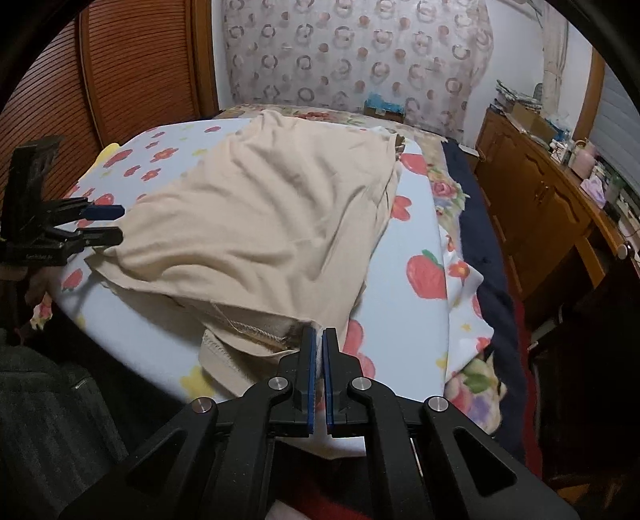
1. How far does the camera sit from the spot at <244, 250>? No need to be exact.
17 centimeters
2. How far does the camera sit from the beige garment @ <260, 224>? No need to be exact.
20 centimeters
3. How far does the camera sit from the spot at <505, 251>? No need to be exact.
114 centimeters
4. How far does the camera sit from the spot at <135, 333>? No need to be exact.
16 centimeters
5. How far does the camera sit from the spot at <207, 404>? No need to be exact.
6 centimeters
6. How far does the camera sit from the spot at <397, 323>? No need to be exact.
16 centimeters
